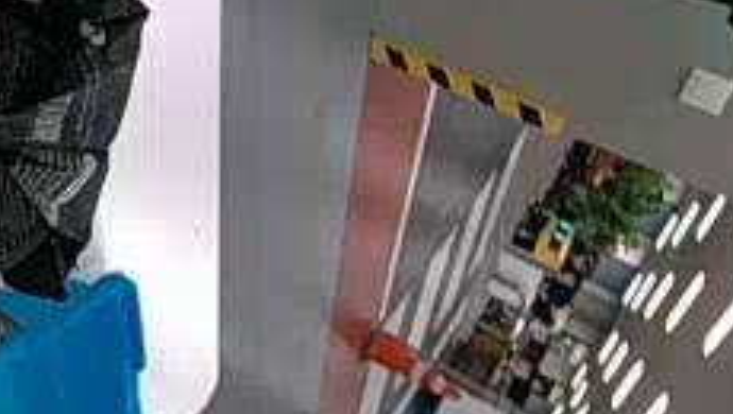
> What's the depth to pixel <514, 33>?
Its depth is about 2.45 meters.
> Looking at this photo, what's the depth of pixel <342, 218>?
It's 3.51 meters away.
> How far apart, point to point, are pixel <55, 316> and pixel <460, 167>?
It's about 4.92 meters.
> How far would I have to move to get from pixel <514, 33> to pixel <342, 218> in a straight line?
I get 1.41 meters.
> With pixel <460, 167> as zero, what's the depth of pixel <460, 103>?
Approximately -0.80 meters.
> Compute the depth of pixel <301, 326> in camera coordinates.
It's roughly 3.73 meters from the lens.
